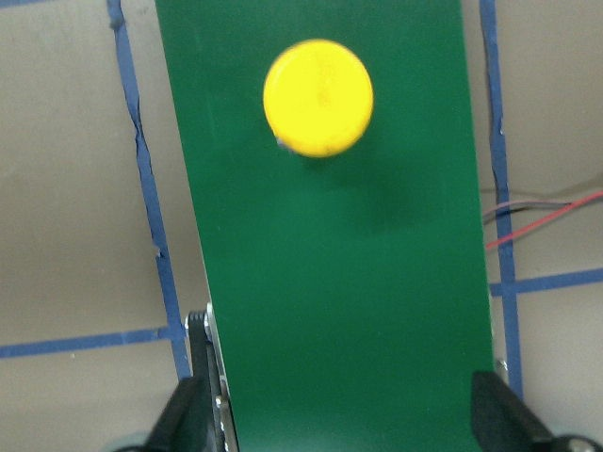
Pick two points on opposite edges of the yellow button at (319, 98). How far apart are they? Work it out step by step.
Real size ≈ 4.7 cm
Endpoints: (264, 98), (372, 98)
Size in the image = 372 - 264 = 108 px
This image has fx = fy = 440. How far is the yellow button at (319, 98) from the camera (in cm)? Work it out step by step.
Depth = focal length × real size / size in the image = 440 × 4.7 / 108 = 19.1 cm
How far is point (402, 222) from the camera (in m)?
0.23
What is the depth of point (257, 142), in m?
0.23
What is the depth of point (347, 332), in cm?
24.2
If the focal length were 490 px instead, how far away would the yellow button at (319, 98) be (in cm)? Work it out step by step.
Depth = focal length × real size / size in the image = 490 × 4.7 / 108 = 21.3 cm
